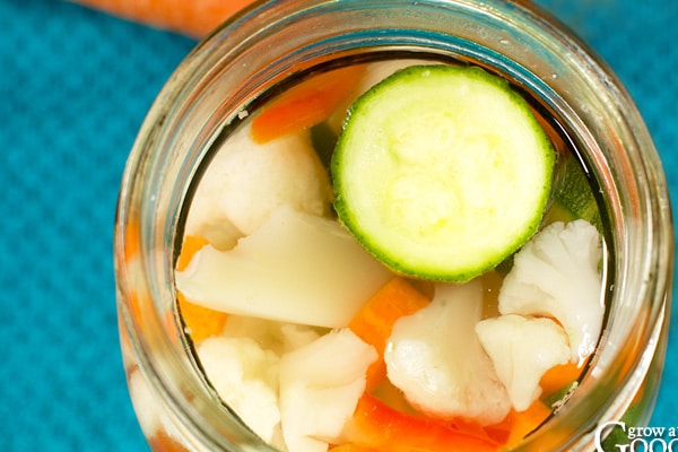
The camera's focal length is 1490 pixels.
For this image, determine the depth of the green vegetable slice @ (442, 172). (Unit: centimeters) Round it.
23 cm
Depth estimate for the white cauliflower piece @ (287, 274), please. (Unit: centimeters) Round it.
24 cm
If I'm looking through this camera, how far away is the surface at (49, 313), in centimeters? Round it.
32 cm
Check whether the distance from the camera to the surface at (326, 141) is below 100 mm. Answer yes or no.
No
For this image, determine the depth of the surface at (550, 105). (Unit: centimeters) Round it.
24 cm
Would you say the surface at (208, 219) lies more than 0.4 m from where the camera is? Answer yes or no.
No
